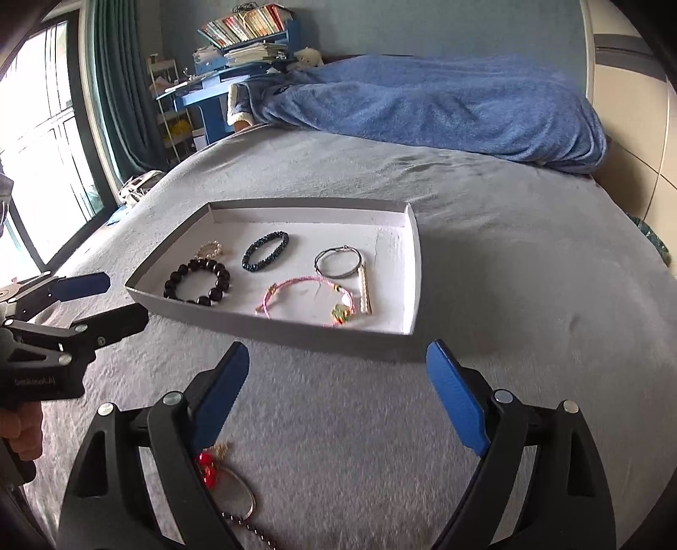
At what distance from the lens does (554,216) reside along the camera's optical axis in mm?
342

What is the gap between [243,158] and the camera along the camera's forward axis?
0.62 meters

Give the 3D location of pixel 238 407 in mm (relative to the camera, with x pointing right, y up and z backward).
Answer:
(-71, -95, -165)

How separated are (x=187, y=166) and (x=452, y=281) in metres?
0.67

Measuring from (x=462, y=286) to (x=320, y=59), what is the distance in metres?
1.61

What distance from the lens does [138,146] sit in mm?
1330

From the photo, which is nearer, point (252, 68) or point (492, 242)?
point (492, 242)

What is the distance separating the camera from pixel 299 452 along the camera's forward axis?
14.0cm

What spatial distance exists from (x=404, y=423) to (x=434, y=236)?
228mm

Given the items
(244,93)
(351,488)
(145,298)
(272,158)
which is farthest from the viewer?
(244,93)

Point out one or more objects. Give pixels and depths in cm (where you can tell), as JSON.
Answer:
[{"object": "silver hoop", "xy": [338, 262]}, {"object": "pink cord bracelet", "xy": [305, 300]}, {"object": "ball chain", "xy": [250, 528]}, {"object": "dark blue bead bracelet", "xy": [265, 250]}, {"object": "pearl bar", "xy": [363, 288], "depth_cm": 23.9}, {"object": "black bead bracelet", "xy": [196, 281]}]

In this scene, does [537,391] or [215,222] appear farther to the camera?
[215,222]

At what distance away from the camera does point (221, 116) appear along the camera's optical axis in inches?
61.40

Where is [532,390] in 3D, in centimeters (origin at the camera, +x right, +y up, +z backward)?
(15.6, -8.9, -14.8)

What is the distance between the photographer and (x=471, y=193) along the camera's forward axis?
39.7 cm

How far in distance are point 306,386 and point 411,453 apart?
88 millimetres

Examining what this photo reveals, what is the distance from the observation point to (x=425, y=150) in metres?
0.63

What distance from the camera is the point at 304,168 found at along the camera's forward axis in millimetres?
505
